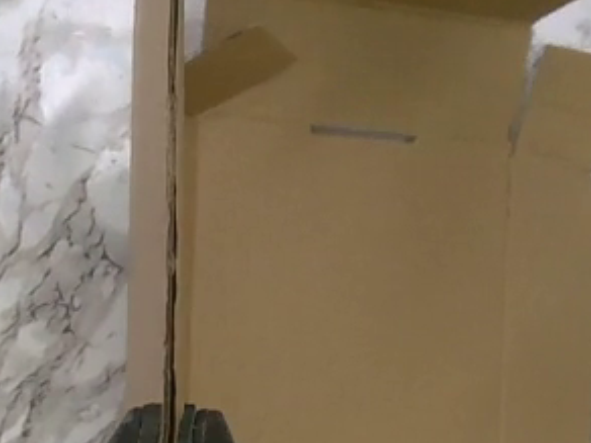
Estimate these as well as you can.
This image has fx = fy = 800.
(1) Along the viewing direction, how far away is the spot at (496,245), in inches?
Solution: 15.6
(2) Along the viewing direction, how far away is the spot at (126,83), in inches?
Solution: 16.5
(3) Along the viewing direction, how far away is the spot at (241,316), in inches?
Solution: 14.5
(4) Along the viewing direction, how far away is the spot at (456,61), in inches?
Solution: 16.0
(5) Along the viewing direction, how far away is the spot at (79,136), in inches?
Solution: 16.0
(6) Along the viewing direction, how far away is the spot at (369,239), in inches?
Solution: 15.1
